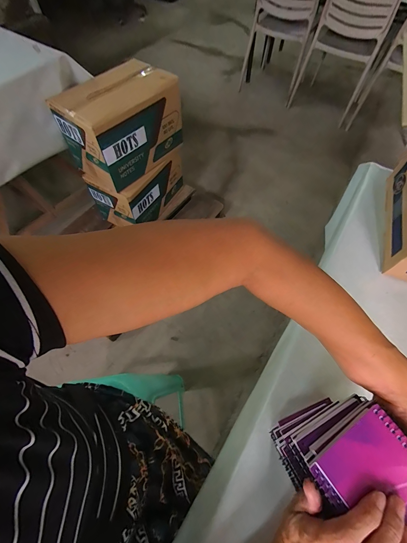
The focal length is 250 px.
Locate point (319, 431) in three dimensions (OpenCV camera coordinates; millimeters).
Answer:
(119, 163, 250)

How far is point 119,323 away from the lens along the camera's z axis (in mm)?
165

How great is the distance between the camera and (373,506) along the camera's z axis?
194mm

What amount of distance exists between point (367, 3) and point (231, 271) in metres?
2.597

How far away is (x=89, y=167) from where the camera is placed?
3.683 ft

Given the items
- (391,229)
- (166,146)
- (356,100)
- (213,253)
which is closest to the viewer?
(213,253)

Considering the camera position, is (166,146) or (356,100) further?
(356,100)

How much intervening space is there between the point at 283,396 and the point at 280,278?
0.237 meters

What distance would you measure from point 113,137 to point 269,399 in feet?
3.338

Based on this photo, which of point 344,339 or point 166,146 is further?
point 166,146

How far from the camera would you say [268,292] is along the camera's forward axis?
234 millimetres

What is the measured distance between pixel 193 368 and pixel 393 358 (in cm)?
104.6

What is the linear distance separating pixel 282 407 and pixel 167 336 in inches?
36.73

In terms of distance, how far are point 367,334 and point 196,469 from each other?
0.428m

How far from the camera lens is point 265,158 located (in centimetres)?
191.4

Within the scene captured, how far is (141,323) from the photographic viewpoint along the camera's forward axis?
179 mm

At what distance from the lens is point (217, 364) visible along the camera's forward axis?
118.7 centimetres

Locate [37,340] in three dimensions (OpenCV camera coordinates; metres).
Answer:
(-0.091, 0.038, 0.136)

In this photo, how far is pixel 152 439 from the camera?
43.9cm

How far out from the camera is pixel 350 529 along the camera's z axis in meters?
0.192

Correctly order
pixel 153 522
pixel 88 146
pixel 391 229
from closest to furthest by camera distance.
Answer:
pixel 153 522 → pixel 391 229 → pixel 88 146

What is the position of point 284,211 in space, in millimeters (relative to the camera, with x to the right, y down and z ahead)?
(600, -447, 1831)
